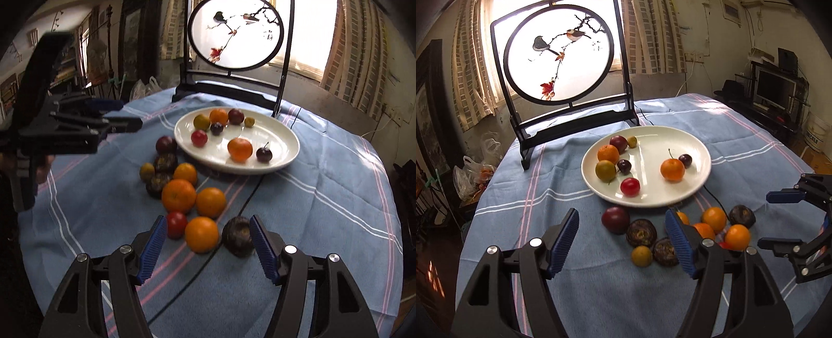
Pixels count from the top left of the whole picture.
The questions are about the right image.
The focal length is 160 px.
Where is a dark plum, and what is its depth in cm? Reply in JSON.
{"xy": [615, 219], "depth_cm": 20.7}
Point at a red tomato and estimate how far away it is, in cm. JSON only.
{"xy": [630, 186], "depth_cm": 25.1}
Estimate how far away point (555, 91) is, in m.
0.36
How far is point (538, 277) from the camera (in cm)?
5.0
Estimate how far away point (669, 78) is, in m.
1.04
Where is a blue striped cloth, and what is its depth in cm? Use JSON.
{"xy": [572, 286], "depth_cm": 15.8}
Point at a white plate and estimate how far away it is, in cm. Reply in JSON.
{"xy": [701, 156], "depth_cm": 29.1}
